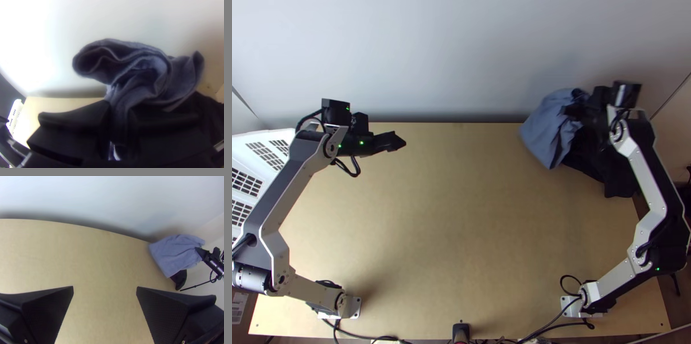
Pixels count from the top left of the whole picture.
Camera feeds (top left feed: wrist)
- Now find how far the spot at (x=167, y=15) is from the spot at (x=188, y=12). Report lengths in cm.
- roughly 7.8 cm
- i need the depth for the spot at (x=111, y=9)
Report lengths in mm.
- The depth is 263 mm.
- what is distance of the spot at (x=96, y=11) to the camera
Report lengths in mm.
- About 271 mm.
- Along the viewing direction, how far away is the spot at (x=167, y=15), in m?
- Its depth is about 0.245 m.
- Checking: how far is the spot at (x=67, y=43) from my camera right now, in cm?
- I'd estimate 38.8 cm.
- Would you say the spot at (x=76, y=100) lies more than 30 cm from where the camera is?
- yes
